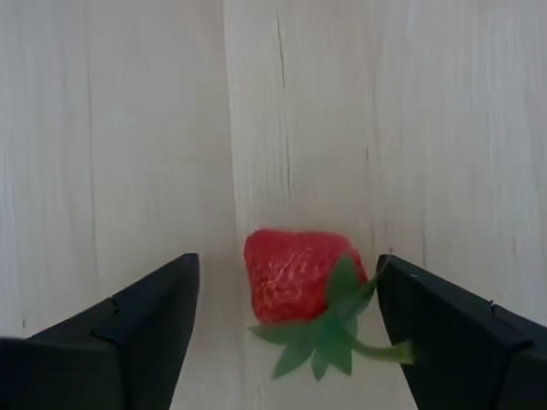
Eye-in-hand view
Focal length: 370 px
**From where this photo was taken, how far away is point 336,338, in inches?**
~4.2 inches

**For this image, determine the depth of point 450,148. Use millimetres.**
~123 millimetres

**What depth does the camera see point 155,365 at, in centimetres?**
~7.3 centimetres

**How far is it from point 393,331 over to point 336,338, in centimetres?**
~1.9 centimetres

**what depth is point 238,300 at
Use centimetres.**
~11.9 centimetres

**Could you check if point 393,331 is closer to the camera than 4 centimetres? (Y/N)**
N

